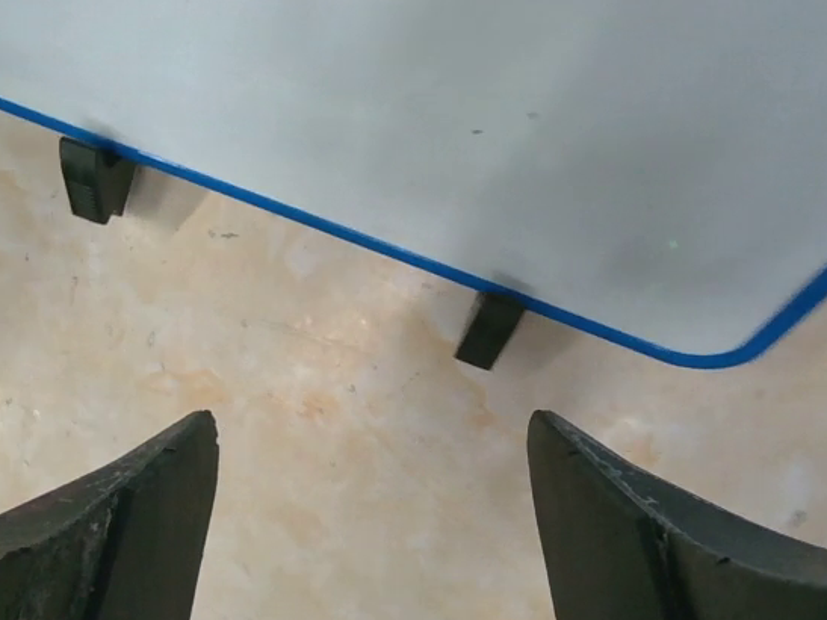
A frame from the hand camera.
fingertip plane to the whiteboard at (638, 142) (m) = 0.039
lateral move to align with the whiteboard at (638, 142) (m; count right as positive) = 0.056
